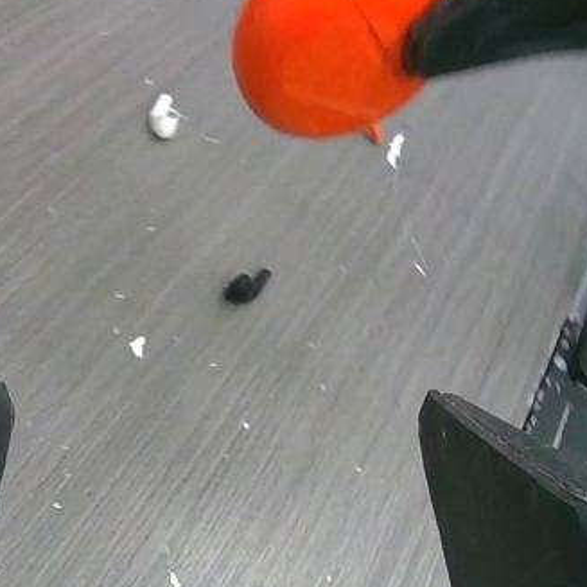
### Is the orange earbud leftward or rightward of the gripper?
Right

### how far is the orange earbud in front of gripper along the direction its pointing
1.9 inches

